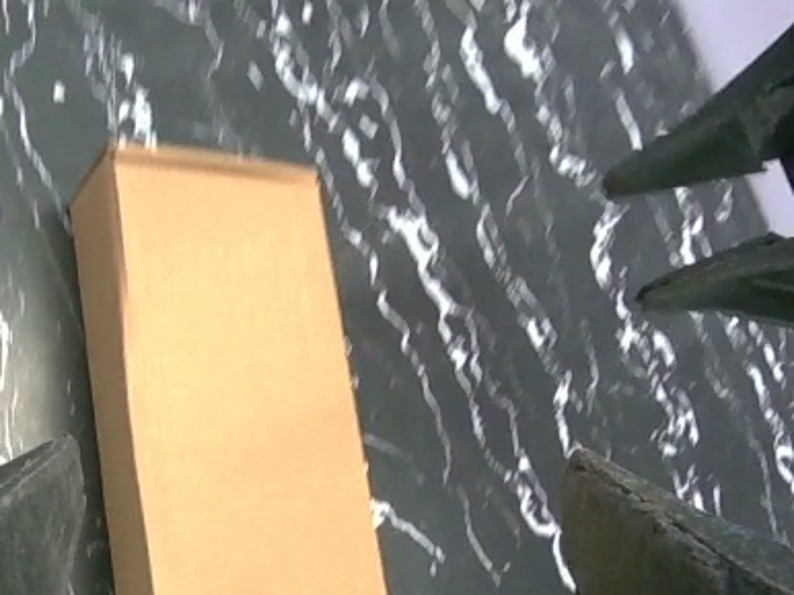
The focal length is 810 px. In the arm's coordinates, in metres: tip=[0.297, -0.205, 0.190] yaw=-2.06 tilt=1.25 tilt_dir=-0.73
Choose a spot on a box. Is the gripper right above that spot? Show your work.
Box: pixel (243, 540)
Where the gripper would land: (35, 538)
Gap right in the image ≈ 0.056 m
Gap up in the image ≈ -0.001 m
Image right, in the arm's axes = (cos(yaw), sin(yaw)) = (cos(-2.06), sin(-2.06)) = (-0.470, -0.883)
Image up, in the arm's axes = (-sin(yaw), cos(yaw)) = (0.883, -0.470)
Move = gap right · image right + gap up · image up = 0.056 · (-0.470, -0.883) + (-0.001) · (0.883, -0.470) = (-0.027, -0.049) m
Goal = tip + move = (0.297, -0.205) + (-0.027, -0.049) = (0.270, -0.254) m
Length of the move = √((-0.027)² + (-0.049)²) = 0.056 m
Lined up (within 0.02 m)? 0.056 ≥ 0.02, so no
